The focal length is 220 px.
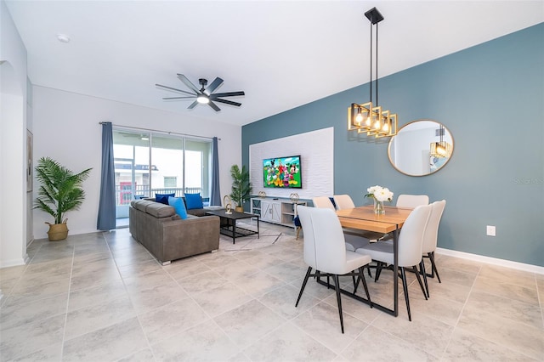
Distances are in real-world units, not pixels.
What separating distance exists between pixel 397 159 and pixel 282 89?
2509 mm

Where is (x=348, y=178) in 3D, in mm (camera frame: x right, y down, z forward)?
(1530, -60, 4488)

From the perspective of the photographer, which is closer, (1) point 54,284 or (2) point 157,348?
(2) point 157,348

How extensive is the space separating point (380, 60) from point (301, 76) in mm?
1253

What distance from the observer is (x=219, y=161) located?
6820 mm

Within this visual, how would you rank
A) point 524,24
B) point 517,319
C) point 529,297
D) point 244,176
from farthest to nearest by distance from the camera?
point 244,176, point 524,24, point 529,297, point 517,319

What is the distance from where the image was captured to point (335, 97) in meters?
4.69

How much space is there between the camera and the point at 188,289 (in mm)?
2334

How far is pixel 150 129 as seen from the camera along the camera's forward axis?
5.54 m

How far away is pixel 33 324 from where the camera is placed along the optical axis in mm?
1771

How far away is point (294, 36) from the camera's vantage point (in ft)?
9.23

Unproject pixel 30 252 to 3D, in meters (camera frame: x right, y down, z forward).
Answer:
(-3.72, 1.11, 3.44)

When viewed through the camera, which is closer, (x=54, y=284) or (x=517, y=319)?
(x=517, y=319)

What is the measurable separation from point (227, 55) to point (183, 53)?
618 millimetres

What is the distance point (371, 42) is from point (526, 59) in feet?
6.22

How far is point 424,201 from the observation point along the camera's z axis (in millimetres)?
2949

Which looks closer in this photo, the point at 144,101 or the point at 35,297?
the point at 35,297

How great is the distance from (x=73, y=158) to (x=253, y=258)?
4.43m

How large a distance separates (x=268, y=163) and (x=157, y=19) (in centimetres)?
408

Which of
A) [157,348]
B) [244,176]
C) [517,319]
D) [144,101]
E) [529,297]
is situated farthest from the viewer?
[244,176]

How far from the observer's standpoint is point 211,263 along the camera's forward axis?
3.04 meters

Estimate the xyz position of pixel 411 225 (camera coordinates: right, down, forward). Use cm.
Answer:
(116, 37, 185)

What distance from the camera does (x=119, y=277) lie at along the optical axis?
8.57 feet
